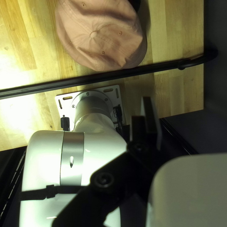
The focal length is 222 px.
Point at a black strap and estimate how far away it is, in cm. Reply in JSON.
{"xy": [44, 191], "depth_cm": 34.7}
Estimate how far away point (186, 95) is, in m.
0.707
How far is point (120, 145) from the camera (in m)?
0.388
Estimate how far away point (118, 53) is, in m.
0.523
